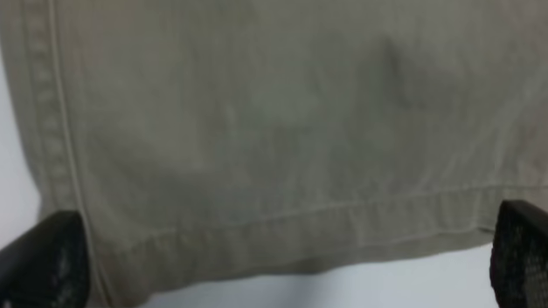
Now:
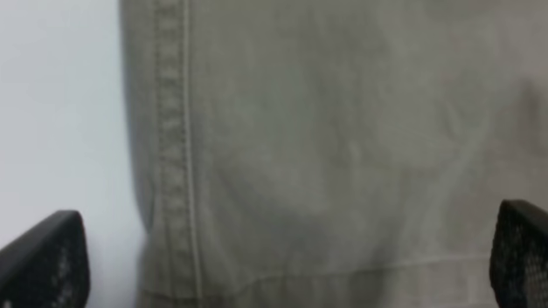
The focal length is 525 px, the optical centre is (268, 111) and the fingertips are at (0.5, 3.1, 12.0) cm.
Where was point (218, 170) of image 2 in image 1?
[97, 138]
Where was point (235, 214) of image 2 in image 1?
[119, 178]
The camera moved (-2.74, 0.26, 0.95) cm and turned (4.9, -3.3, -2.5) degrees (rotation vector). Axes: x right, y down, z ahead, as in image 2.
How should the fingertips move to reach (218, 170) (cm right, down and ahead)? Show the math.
Same point in image 1: (97, 138)
Lens distortion: small
Without the rotation = (97, 138) rotated by (-4.9, 3.3, 2.5) degrees = (127, 176)
Parallax in x = 127 - 218 = -91 px
Pixels from centre = 127 - 268 = -141 px
Depth = (focal length × move right - pixels from centre × move ahead) / parallax = (525 × (-2.74) - (-141) × 0.95) / (-91) = (-1438.5 - (-133.95)) / (-91) = -1304.55 / (-91) = 14.3 cm
Right of the camera = (x - centre x) × depth / focal length = (218 - 268) × 14.3 / 525 = -1.4 cm
Down from the camera = (y - centre y) × depth / focal length = (170 - 111) × 14.3 / 525 = 1.6 cm
Offset = (right, down, depth) - fingertips = (-1.4, 1.6, 14.3) - (0.5, 3.1, 12.0) = (-1.9, -1.5, 2.3) cm
Between the fingers? no
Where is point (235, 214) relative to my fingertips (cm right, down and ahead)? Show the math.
Same point in image 1: (119, 178)
Lens distortion: small
Without the rotation = (119, 178) rotated by (-4.9, 3.3, 2.5) degrees = (146, 217)
Parallax in x = 146 - 235 = -89 px
Pixels from centre = 146 - 268 = -122 px
Depth = (focal length × move right - pixels from centre × move ahead) / parallax = (525 × (-2.74) - (-122) × 0.95) / (-89) = (-1438.5 - (-115.9)) / (-89) = -1322.6 / (-89) = 14.9 cm
Right of the camera = (x - centre x) × depth / focal length = (235 - 268) × 14.9 / 525 = -0.9 cm
Down from the camera = (y - centre y) × depth / focal length = (214 - 111) × 14.9 / 525 = 2.9 cm
Offset = (right, down, depth) - fingertips = (-0.9, 2.9, 14.9) - (0.5, 3.1, 12.0) = (-1.4, -0.2, 2.9) cm
Between the fingers? no
